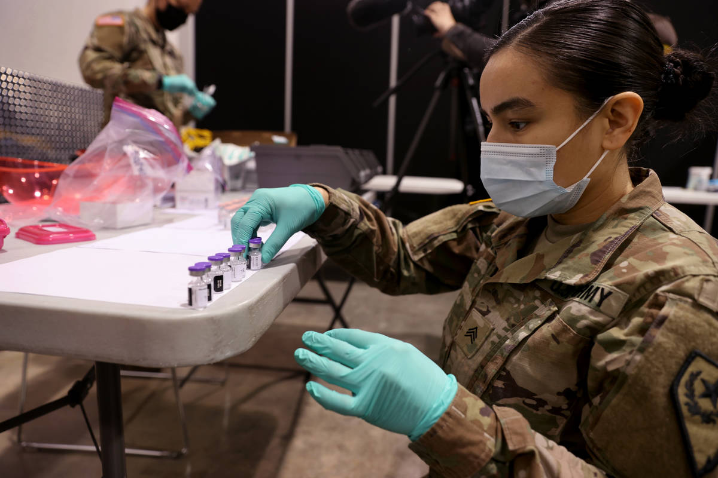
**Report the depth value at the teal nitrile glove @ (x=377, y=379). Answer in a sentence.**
Relative to the camera, the teal nitrile glove @ (x=377, y=379) sits at a depth of 24.9 inches.

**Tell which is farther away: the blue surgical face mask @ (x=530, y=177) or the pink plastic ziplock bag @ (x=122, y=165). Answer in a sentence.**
Of the blue surgical face mask @ (x=530, y=177) and the pink plastic ziplock bag @ (x=122, y=165), the camera is farther from the pink plastic ziplock bag.

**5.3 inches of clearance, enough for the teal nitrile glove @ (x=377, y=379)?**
Yep

